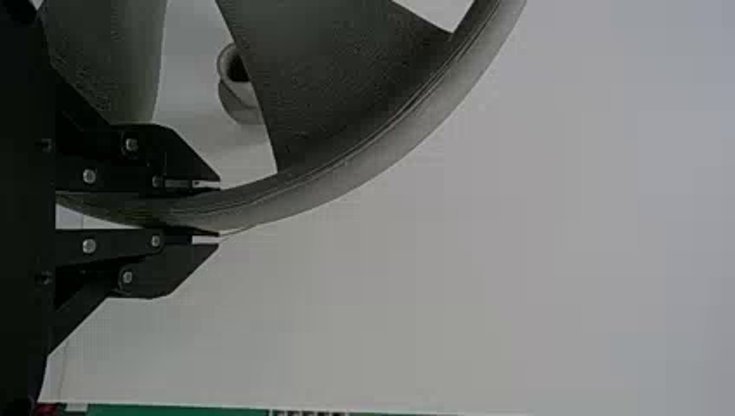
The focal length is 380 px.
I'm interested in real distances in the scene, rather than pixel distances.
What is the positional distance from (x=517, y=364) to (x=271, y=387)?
9.32 inches

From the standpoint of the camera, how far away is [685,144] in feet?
1.250

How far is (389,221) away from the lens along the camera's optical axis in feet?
1.229

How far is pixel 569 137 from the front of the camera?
0.383 m

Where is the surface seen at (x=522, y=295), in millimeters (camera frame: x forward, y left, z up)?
(364, -149, -82)

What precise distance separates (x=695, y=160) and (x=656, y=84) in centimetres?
8.9

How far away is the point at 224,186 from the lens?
1.255ft

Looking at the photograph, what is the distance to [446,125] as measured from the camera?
38.6 centimetres

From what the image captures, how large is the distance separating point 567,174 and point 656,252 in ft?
0.377

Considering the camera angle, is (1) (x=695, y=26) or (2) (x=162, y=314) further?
(1) (x=695, y=26)

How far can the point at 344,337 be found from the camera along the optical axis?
1.187 ft

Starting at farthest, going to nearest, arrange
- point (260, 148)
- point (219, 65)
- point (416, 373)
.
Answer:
point (260, 148)
point (416, 373)
point (219, 65)

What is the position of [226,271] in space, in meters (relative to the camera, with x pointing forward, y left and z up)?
(0.372, 0.142, -0.060)

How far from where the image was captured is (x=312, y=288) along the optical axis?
0.368m

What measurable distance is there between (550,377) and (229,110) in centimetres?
38.4

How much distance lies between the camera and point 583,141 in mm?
382

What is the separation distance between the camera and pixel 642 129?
0.383 metres

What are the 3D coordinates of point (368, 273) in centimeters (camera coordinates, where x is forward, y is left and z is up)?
(36.9, 0.1, -6.0)

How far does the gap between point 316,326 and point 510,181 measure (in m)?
0.241

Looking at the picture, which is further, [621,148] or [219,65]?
[621,148]

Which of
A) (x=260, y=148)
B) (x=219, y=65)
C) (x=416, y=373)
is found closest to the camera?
(x=219, y=65)

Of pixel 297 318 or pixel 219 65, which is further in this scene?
pixel 297 318

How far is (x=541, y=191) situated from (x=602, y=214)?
0.064 metres
